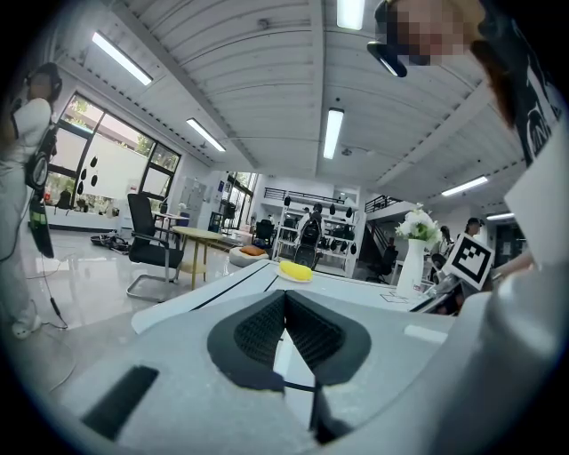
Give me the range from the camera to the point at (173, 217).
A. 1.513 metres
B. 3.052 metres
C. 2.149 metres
C.
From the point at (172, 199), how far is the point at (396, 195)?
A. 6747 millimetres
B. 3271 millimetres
A.
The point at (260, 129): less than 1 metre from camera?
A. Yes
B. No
B.
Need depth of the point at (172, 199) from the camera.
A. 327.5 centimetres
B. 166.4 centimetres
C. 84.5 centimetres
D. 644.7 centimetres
A.
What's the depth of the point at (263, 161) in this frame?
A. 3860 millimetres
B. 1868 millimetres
A.
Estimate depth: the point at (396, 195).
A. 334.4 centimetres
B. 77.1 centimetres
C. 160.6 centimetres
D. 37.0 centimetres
A.
